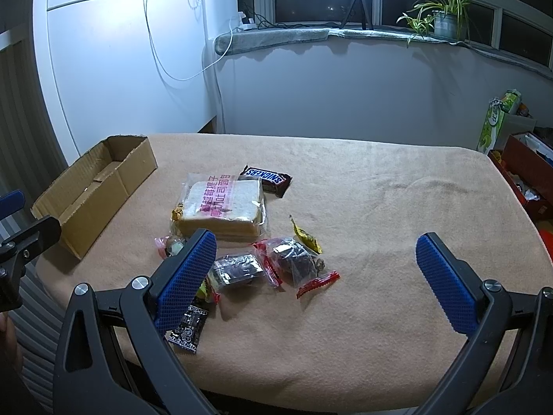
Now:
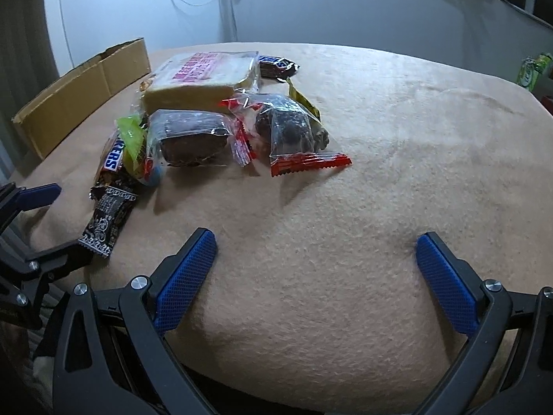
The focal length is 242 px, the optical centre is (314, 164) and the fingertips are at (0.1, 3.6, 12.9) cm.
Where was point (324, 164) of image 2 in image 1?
[324, 282]
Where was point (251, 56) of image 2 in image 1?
[255, 178]
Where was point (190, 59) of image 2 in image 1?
[207, 185]
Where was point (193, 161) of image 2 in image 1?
[241, 285]
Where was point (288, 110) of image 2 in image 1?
[299, 255]
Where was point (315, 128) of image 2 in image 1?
[316, 262]
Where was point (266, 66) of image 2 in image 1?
[267, 183]
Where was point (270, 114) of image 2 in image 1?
[289, 260]
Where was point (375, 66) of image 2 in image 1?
[352, 166]
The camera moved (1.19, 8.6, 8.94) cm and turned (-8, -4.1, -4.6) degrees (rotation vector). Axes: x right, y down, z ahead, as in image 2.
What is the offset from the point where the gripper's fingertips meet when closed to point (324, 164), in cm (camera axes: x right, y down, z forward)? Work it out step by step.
In image 1: (324, 282)
Lens distortion: too large to triangulate
Estimated depth: about 14.1 cm
Right of the camera = (x - centre x) * depth / focal length = (324 - 314) * 14.1 / 242 = 0.6 cm
Down from the camera = (y - centre y) * depth / focal length = (164 - 164) * 14.1 / 242 = 0.0 cm
From the fingertips = (right, down, depth) - fingertips = (0.6, 0.0, 14.1) - (0.1, 3.6, 12.9) = (0.5, -3.6, 1.2) cm
If I closed now, would that point be between the fingertips? no
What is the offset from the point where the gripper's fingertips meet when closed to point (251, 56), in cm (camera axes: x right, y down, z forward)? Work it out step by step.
In image 1: (255, 178)
Lens distortion: too large to triangulate
Estimated depth: about 22.5 cm
Right of the camera: about -6.5 cm
Down from the camera: about -11.0 cm
From the fingertips = (right, down, depth) - fingertips = (-6.5, -11.0, 22.5) - (0.1, 3.6, 12.9) = (-6.6, -14.6, 9.6) cm
If I closed now, would that point be between the fingertips? no
